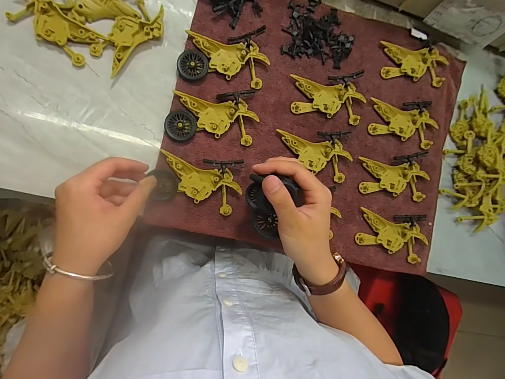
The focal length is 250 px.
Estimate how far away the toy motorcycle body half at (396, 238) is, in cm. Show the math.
Edge pixels: (363, 218), (428, 241)
Physical size ≈ 9.6 cm
Size in pixels = √((428 - 363)² + (241 - 218)²) = 69 px
Distance = focal length × physical size / size in pixels = 250 × 9.6 / 69 = 34.8 cm
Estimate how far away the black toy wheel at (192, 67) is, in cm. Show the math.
Edge pixels: (192, 49), (192, 82)
Physical size ≈ 4.1 cm
Size in pixels = 82 - 49 = 33 px
Distance = focal length × physical size / size in pixels = 250 × 4.1 / 33 = 31.1 cm
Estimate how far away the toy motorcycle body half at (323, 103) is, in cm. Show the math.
Edge pixels: (295, 85), (366, 100)
Physical size ≈ 9.8 cm
Size in pixels = √((366 - 295)² + (100 - 85)²) = 73 px
Distance = focal length × physical size / size in pixels = 250 × 9.8 / 73 = 33.6 cm
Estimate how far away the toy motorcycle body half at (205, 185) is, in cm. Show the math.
Edge pixels: (165, 159), (242, 193)
Physical size ≈ 10.4 cm
Size in pixels = √((242 - 165)² + (193 - 159)²) = 84 px
Distance = focal length × physical size / size in pixels = 250 × 10.4 / 84 = 31.0 cm
